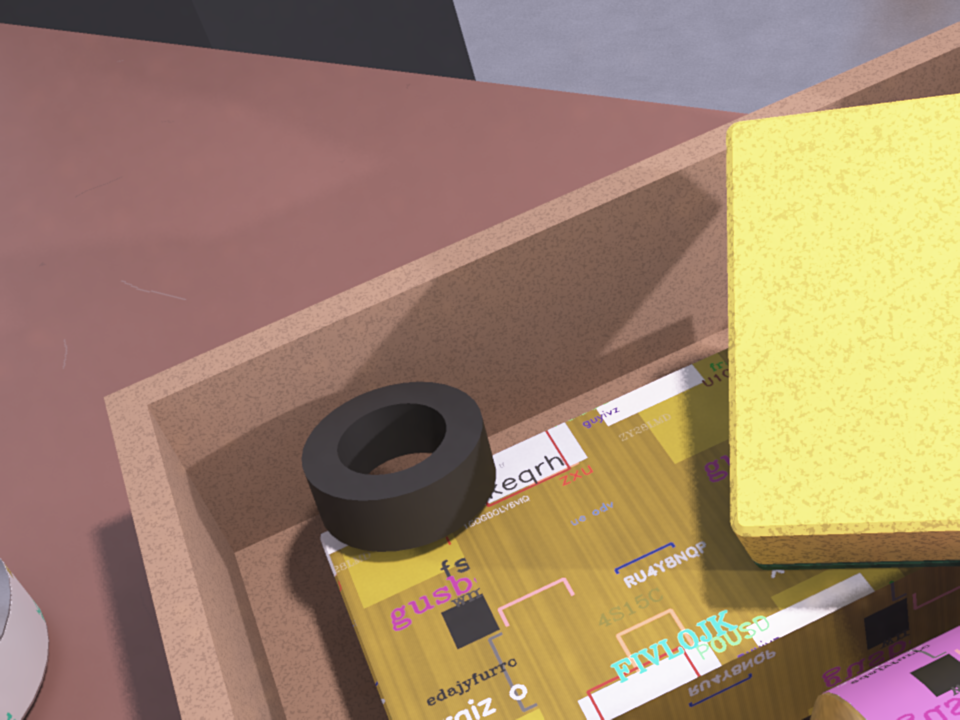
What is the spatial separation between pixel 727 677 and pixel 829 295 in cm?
9.6

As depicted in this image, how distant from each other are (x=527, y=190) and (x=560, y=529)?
0.710ft

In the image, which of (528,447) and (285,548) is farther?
(285,548)

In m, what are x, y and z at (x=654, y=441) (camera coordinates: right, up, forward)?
(0.050, -0.023, 0.392)

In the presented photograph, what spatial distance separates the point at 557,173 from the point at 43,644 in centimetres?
27.0

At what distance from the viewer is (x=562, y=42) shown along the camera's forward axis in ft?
7.77

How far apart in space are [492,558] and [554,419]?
0.10m

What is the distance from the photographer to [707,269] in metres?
0.45

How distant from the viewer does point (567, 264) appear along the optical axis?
0.43 meters

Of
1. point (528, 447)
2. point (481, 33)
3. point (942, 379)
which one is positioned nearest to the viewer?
point (942, 379)

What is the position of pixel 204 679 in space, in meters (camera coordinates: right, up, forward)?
(-0.066, -0.076, 0.328)

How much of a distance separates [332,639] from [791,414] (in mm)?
167

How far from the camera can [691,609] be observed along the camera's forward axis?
1.138ft

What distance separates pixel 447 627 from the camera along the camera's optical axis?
362 mm

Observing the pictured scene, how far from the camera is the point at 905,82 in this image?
1.425 feet

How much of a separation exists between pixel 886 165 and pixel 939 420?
68 mm

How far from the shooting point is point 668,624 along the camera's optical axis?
1.133 ft

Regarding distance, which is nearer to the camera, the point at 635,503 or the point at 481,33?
the point at 635,503

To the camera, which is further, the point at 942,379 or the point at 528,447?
the point at 528,447

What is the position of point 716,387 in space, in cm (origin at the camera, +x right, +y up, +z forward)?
(6.9, -0.8, 40.2)

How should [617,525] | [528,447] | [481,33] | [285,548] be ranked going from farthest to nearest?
[481,33] → [285,548] → [528,447] → [617,525]

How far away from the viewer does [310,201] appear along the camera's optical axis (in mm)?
592

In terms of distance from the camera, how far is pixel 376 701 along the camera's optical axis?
1.309ft
